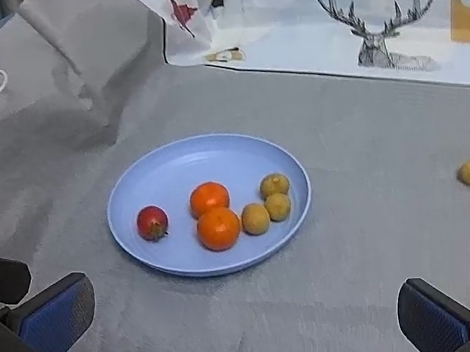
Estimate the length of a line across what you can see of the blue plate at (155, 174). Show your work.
Real size ~ 19.3 cm
Edge pixels: (107, 218), (310, 192)
Size in the image = sqrt((310 - 107)**2 + (218 - 192)**2) = 205 px
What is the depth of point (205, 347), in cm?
34.7
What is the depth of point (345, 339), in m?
0.336
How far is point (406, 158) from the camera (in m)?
0.495
